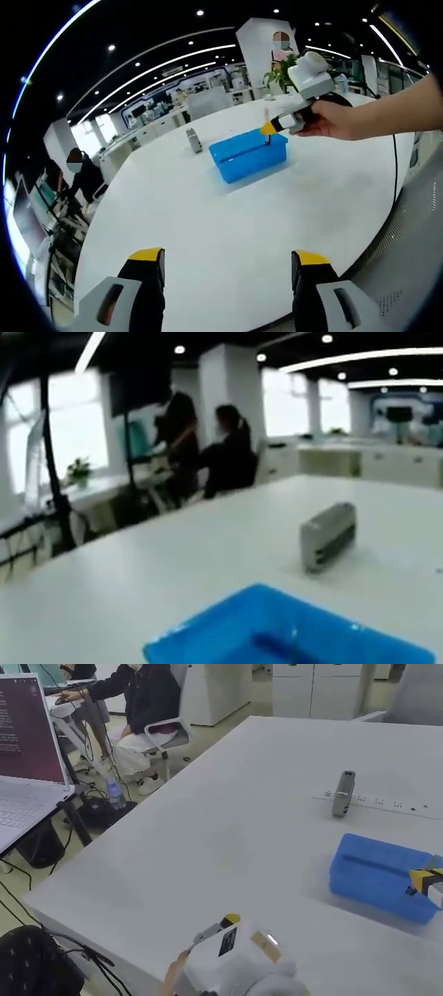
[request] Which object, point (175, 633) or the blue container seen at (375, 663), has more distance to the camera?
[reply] Point (175, 633)
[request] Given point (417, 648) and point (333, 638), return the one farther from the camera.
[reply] Point (333, 638)
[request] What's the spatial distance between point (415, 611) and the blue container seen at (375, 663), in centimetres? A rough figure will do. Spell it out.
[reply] Twelve centimetres
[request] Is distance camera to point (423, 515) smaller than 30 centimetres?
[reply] No
